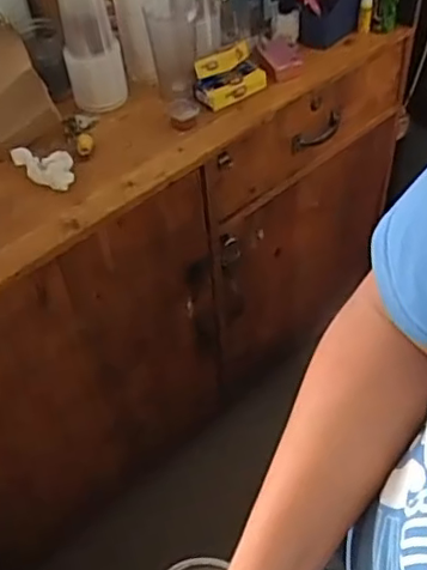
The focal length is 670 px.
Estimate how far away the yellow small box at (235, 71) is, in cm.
111.5
